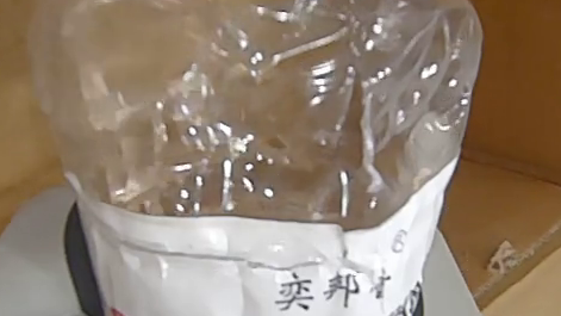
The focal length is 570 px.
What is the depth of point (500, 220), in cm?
23.9
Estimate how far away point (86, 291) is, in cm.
10.5
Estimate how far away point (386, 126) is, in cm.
7.1
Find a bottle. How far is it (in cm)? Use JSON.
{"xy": [255, 78], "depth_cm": 6.6}
